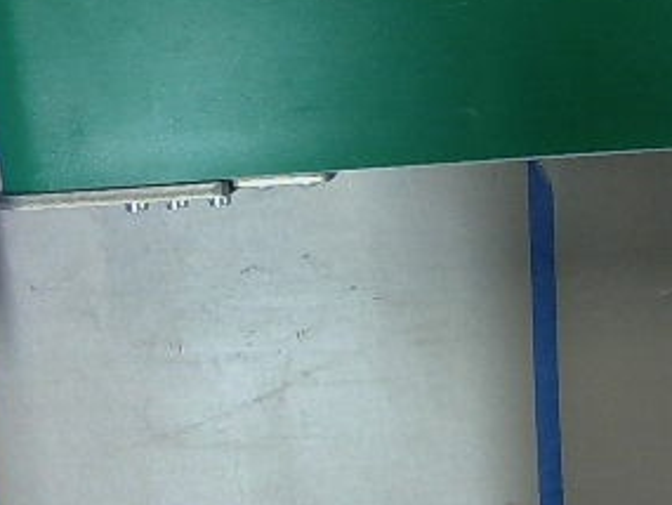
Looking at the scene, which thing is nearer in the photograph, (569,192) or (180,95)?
(180,95)

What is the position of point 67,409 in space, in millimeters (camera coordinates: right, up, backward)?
(-110, -64, -475)

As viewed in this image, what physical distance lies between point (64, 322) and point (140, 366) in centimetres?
3.5

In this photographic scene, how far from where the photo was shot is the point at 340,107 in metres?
0.362

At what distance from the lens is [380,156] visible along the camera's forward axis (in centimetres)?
36.3

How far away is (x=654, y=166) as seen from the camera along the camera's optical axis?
0.425m

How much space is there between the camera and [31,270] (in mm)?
463

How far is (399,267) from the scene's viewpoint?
446 millimetres

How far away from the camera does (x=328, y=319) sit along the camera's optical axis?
0.454 metres

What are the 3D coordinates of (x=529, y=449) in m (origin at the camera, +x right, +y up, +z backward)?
(0.081, -0.083, -0.456)

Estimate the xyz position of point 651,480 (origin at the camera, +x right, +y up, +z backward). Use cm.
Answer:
(13.3, -9.6, -45.3)

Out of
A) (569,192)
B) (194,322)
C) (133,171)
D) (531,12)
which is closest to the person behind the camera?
(531,12)

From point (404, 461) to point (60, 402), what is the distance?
0.474ft

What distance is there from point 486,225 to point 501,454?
98mm

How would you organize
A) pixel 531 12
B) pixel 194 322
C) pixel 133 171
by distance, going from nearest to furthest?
1. pixel 531 12
2. pixel 133 171
3. pixel 194 322

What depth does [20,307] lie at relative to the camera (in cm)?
46.7

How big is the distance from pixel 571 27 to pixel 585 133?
0.035 metres

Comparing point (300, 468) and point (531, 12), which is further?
point (300, 468)

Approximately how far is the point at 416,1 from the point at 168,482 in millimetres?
237

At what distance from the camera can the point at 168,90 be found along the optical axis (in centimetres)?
36.9

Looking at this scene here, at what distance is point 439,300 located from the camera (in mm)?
447

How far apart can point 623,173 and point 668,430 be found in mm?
111
